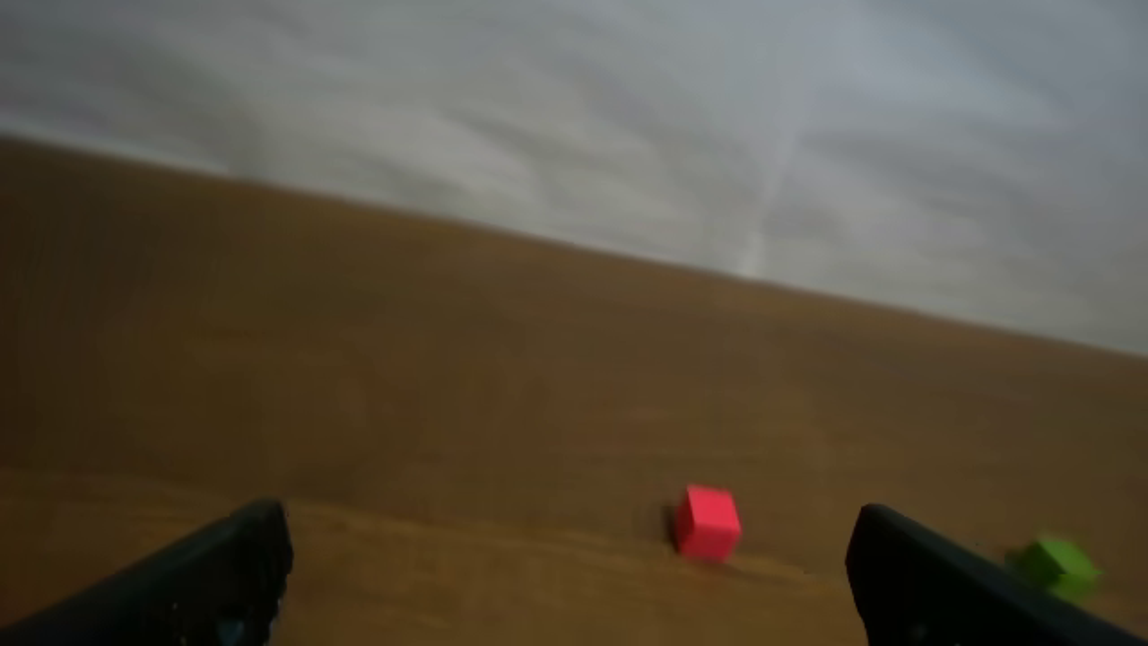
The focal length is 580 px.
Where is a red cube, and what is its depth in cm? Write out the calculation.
Pixel: (709, 523)
Edge pixels: (702, 558), (714, 489)
Span in pixels = sqrt((714 - 702)^2 + (558 - 489)^2) = 70 px
True span ≈ 3.7 cm
Depth = focal length * true span / span in pixels = 580 * 3.7 / 70 = 30.7 cm
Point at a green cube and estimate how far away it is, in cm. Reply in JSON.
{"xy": [1059, 566], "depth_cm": 34.0}
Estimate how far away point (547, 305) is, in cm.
51.4
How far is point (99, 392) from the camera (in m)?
0.321
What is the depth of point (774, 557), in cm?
32.8
